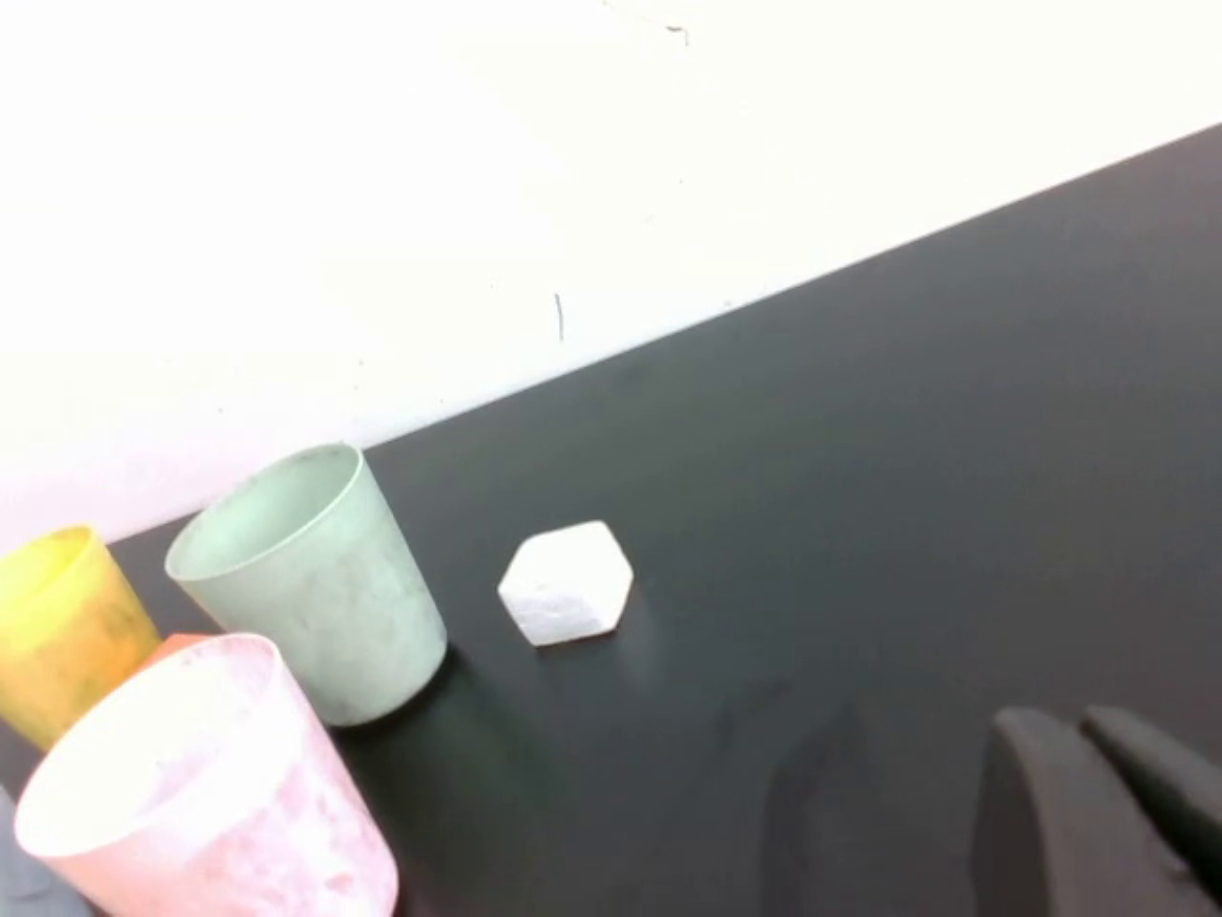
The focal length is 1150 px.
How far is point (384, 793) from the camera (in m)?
0.378
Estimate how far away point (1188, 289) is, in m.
0.413
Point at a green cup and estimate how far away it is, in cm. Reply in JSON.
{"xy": [316, 583], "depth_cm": 38.9}
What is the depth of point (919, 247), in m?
0.542
